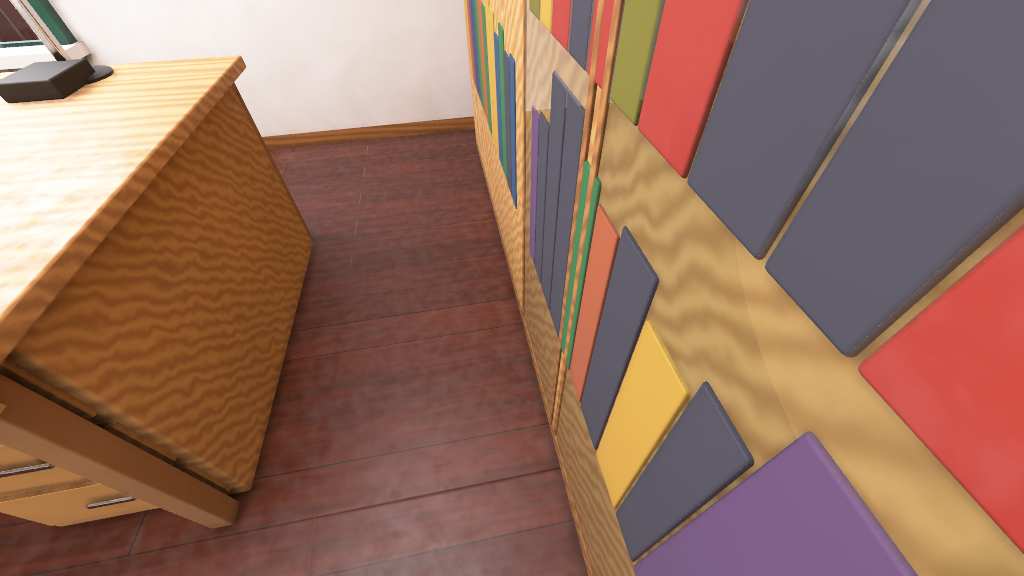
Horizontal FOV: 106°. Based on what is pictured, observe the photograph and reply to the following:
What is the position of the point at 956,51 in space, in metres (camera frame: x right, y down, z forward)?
(0.153, -0.081, 0.134)

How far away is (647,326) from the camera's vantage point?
15.86 inches

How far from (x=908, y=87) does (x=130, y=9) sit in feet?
9.358

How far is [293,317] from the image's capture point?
146.3cm

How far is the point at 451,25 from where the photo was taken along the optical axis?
2.111m

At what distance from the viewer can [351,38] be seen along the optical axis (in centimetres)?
207.0

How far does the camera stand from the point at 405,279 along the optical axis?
1.606 m

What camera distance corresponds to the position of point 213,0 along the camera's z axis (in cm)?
186.3

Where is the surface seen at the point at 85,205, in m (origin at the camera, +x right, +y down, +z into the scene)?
(-0.776, -0.150, 0.709)

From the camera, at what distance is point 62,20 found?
5.958ft

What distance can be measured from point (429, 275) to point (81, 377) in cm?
105.7

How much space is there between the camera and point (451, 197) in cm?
200.6

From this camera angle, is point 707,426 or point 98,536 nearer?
point 707,426

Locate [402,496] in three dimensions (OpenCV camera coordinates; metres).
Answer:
(-0.294, 0.560, 1.046)

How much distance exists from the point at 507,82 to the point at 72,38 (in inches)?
92.19

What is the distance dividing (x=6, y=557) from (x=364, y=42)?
2.331 m

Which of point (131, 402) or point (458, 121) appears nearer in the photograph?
point (131, 402)

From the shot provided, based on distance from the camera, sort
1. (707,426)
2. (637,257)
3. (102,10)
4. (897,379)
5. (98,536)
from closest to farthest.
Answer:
(897,379)
(707,426)
(637,257)
(98,536)
(102,10)

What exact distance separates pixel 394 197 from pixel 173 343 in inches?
51.27

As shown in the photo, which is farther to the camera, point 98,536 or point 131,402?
point 98,536

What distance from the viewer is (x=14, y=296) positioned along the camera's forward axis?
55.5cm

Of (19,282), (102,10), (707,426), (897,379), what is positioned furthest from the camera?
(102,10)

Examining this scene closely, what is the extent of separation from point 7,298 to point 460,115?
7.352 ft
